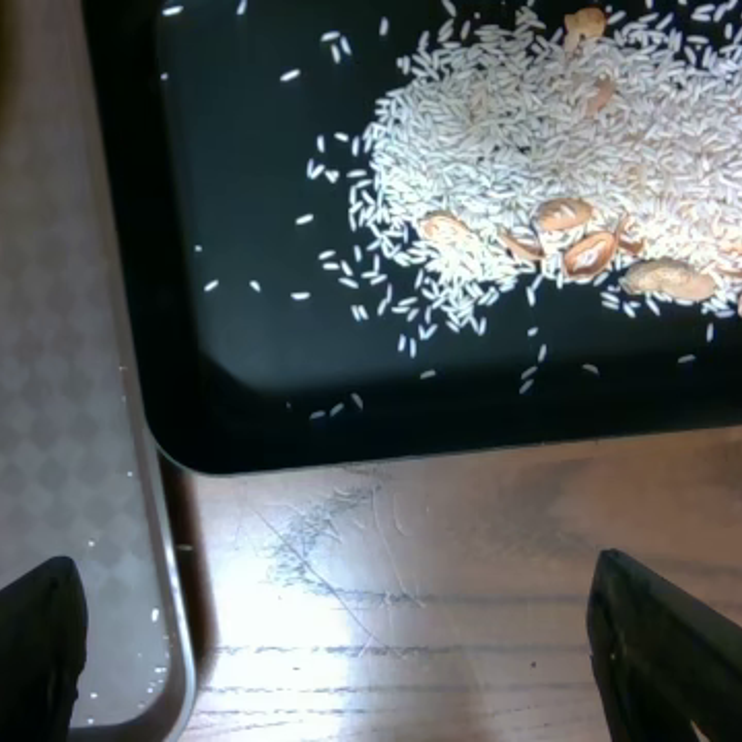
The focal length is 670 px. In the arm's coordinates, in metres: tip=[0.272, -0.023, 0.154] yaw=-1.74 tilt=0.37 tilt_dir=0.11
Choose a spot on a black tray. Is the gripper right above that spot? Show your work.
Black tray: pixel (254, 359)
Going straight down, the gripper lands at: (369, 429)
Error right in the picture ≈ -0.046 m
Error up in the picture ≈ 0.025 m
Picture right, in the arm's axes = (cos(yaw), sin(yaw)) = (cos(-1.74), sin(-1.74)) = (-0.168, -0.986)
Picture up, in the arm's axes = (-sin(yaw), cos(yaw)) = (0.986, -0.168)
Move = error right · picture right + error up · picture up = -0.046 · (-0.168, -0.986) + 0.025 · (0.986, -0.168) = (0.032, 0.041) m
New position = tip + move = (0.272, -0.023) + (0.032, 0.041) = (0.304, 0.018) m
Length of the move = √(0.032² + 0.041²) = 0.052 m
Lined up (within 0.02 m)? 0.052 ≥ 0.02, so no
